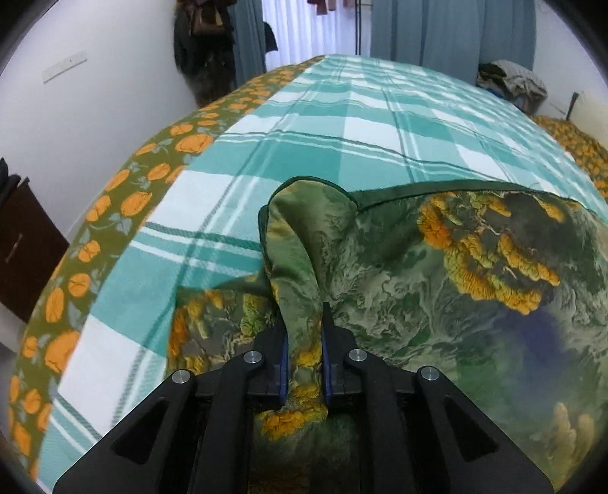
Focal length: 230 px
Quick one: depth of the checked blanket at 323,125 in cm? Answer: 28.8
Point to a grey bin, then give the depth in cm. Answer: not found
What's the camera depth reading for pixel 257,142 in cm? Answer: 26.3
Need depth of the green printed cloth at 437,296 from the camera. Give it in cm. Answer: 11.7
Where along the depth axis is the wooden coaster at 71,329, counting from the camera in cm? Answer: no wooden coaster visible
